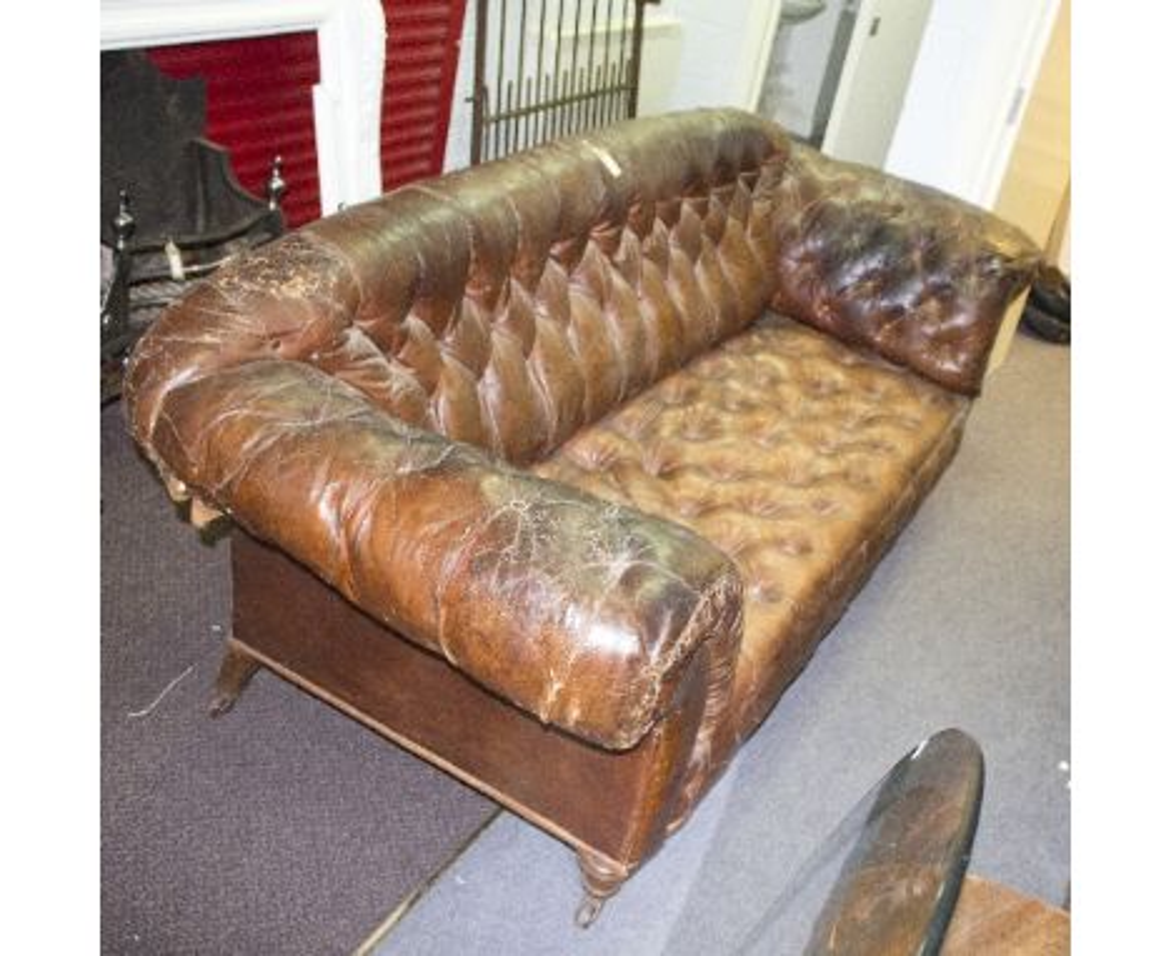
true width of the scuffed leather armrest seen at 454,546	28 centimetres
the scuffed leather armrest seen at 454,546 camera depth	217 centimetres
